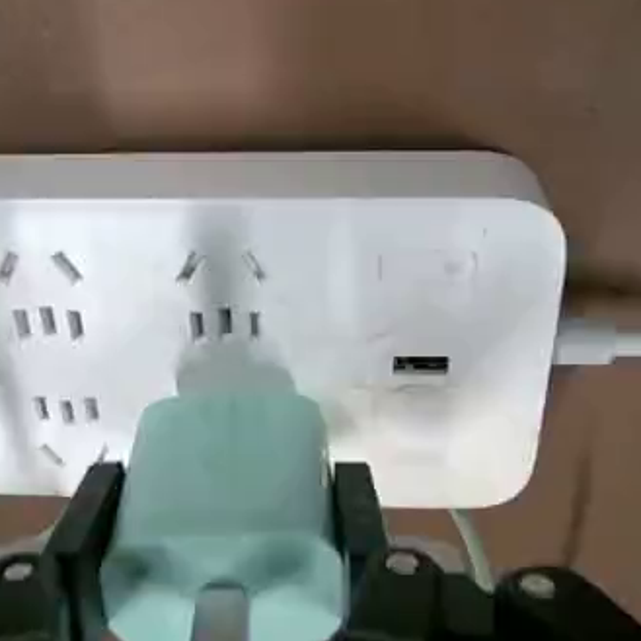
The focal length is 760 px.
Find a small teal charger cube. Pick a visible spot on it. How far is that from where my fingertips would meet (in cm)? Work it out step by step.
Where the fingertips would meet: at (233, 491), depth: about 15.6 cm
Small teal charger cube: at (226, 476), depth: about 13.8 cm
Forward = object depth - fingertip depth = 13.8 - 15.6 = -1.8 cm
Right of the fingertips: about 0.0 cm
Down from the fingertips: about -0.9 cm
Total distance = sqrt(forward^2 + right^2 + down^2) = sqrt((-1.8)^2 + 0.0^2 + (-0.9)^2) = 2.0 cm
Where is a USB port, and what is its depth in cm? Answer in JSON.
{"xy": [404, 365], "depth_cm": 17.1}
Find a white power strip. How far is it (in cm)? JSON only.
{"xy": [63, 291], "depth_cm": 16.8}
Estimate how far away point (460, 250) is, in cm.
15.7
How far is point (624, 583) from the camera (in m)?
0.240
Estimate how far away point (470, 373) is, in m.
0.170
